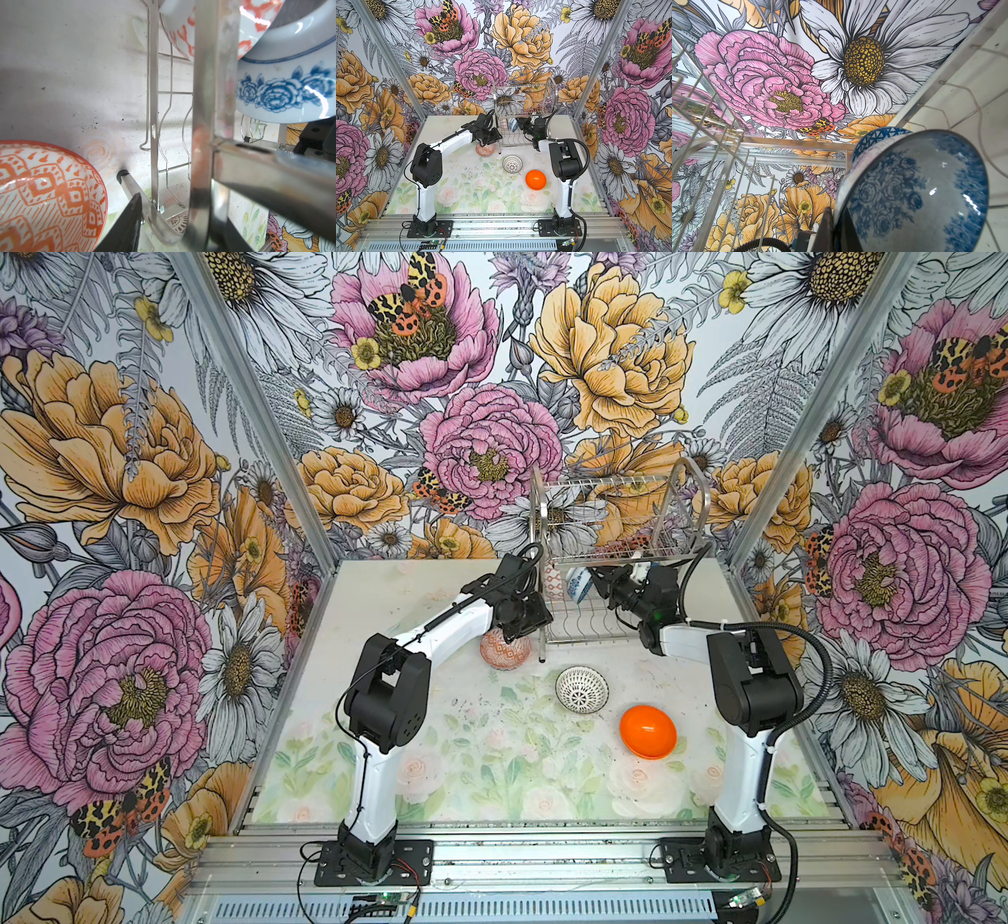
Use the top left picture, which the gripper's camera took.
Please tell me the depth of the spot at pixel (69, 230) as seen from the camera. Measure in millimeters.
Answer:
141 mm
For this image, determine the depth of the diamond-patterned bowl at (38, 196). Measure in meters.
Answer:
0.139 m
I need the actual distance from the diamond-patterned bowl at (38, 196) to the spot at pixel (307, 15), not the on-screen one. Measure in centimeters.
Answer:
25.1 cm
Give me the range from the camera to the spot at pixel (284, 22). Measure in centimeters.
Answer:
9.2 cm
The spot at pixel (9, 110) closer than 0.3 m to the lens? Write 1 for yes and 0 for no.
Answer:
1
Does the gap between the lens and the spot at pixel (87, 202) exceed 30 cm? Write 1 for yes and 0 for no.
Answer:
0
